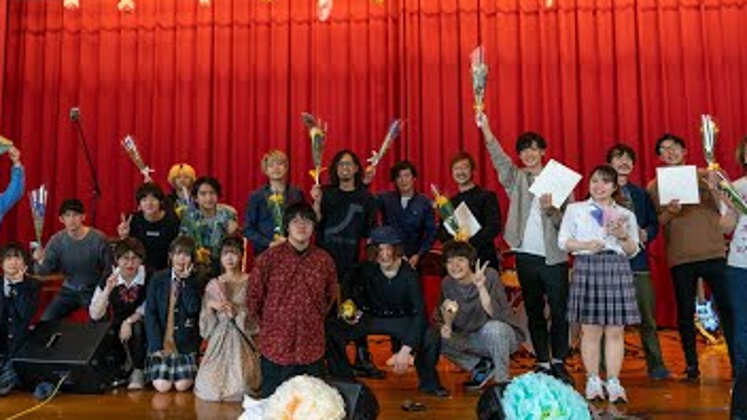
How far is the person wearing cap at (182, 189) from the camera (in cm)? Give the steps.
Opposite edges: (181, 162), (181, 217)
Physical size ≈ 33.7 cm
Size in the image = 217 − 162 = 55 px
Focal length ≈ 730 px
Depth = focal length × physical size / size in the image = 730 × 33.7 / 55 = 447.3 cm
